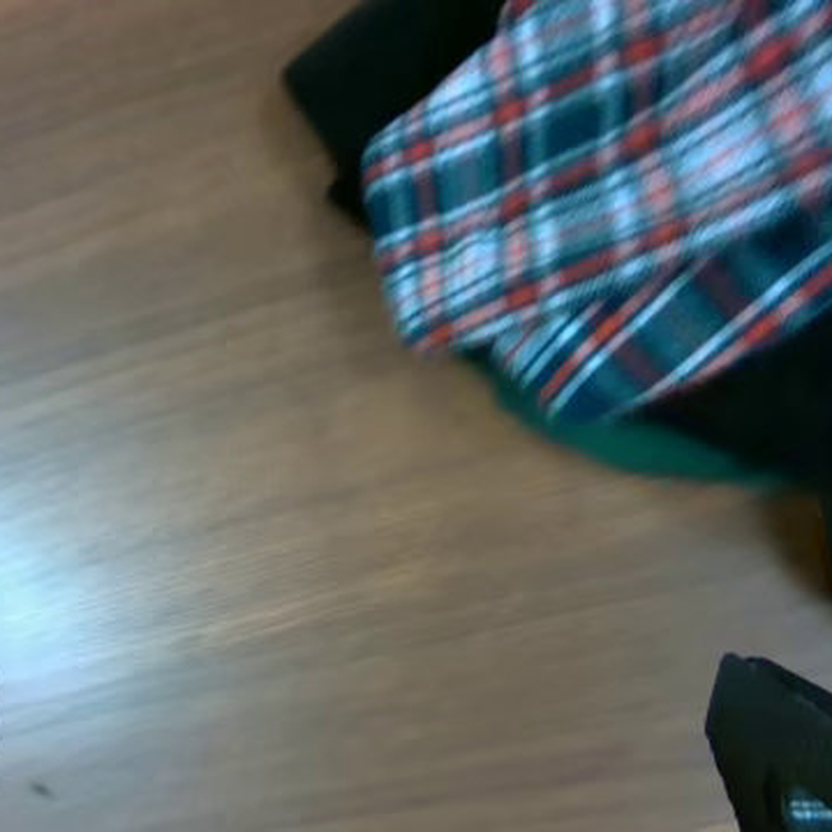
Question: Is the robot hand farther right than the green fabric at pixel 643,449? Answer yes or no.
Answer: No

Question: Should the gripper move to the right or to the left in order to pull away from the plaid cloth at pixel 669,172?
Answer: left

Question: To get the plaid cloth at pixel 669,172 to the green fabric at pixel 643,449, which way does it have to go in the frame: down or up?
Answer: down

